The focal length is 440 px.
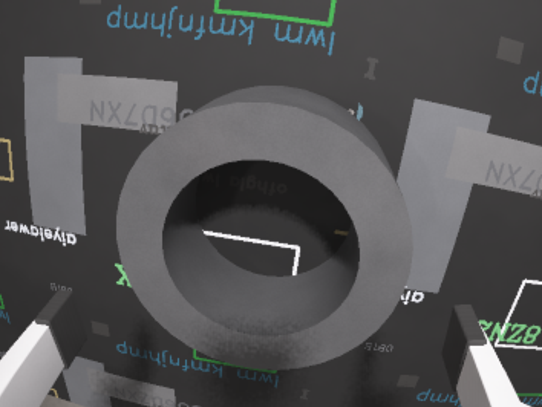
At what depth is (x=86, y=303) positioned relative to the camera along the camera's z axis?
9.68 inches

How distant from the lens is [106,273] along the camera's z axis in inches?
9.24

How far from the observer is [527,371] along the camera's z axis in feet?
0.75

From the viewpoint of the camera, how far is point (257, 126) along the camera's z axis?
144 millimetres

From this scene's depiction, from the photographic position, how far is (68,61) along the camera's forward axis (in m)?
0.19

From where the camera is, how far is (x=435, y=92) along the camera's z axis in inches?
6.95

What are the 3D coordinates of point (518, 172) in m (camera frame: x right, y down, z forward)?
(0.117, -0.016, 0.184)

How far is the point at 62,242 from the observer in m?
0.23

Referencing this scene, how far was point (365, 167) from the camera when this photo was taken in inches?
5.69

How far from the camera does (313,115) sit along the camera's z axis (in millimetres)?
140

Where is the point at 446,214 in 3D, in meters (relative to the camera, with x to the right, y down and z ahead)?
(0.084, 0.005, 0.197)
